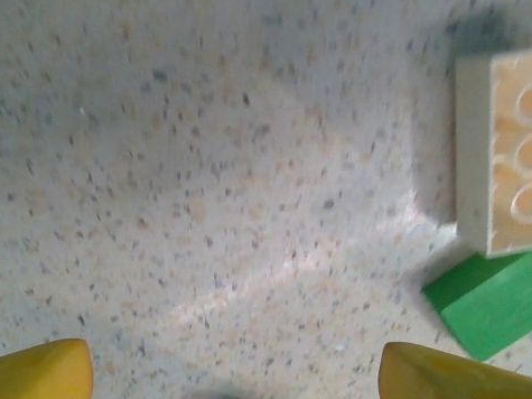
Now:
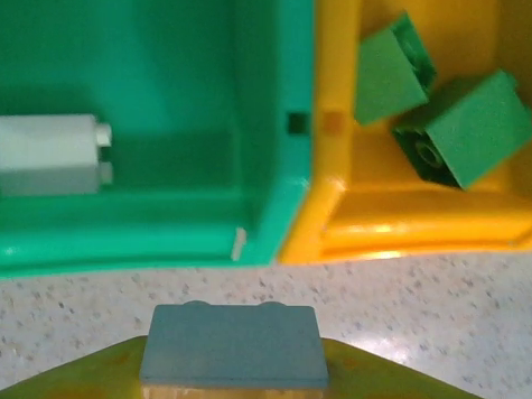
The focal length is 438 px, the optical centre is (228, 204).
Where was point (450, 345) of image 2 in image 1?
out of view
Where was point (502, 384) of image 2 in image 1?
[339, 10]
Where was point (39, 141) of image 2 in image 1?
out of view
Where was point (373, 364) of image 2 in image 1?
on the gripper
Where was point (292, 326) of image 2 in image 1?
moved
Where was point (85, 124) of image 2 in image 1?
out of view
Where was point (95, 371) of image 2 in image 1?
on the gripper
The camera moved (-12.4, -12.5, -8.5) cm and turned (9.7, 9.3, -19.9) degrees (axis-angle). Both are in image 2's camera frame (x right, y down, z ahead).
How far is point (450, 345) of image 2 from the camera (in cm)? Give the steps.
In image 1: out of view, so can't triangulate
Depth ≈ 22.9 cm
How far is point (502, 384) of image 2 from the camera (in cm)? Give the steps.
In image 1: (339, 10)
Lens distortion: small
With the camera's turn undone = (339, 10) rotated by (-9.7, -9.3, 19.9) degrees = (305, 130)
Shift in y = 130 - 384 = -254 px
Pixels from centre = 130 - 204 = -74 px
Depth = (focal length × move down - pixels from centre × move ahead) / shift = (438 × (-12.5) - (-74) × (-8.5)) / (-254) = (-5475 - 629) / (-254) = -6104 / (-254) = 24.0 cm
